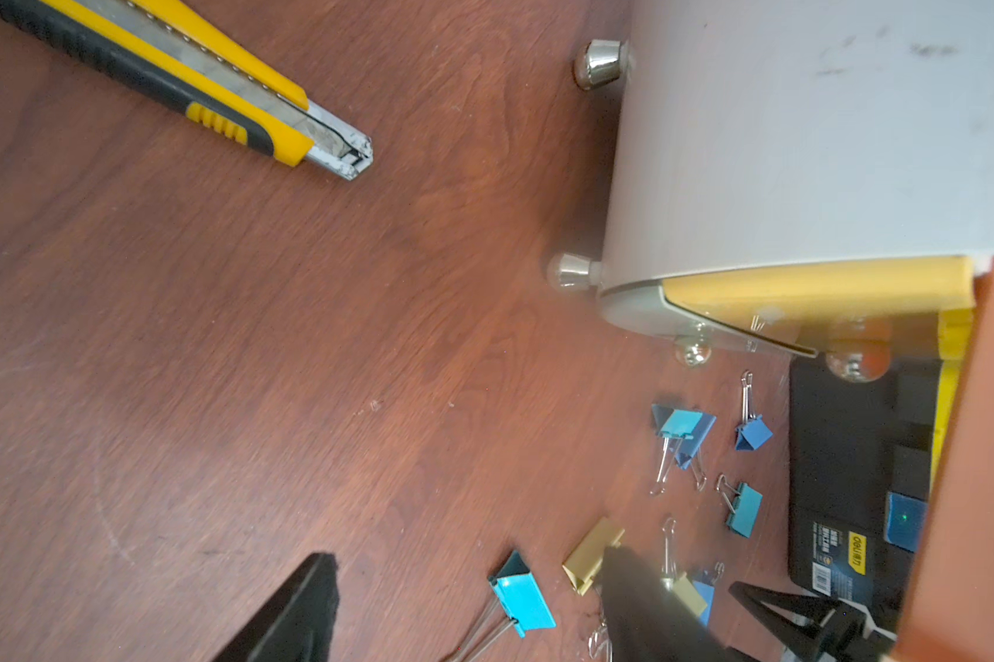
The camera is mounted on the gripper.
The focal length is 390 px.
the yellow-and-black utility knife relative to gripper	left: 112 mm; up: 115 mm; forward: 90 mm
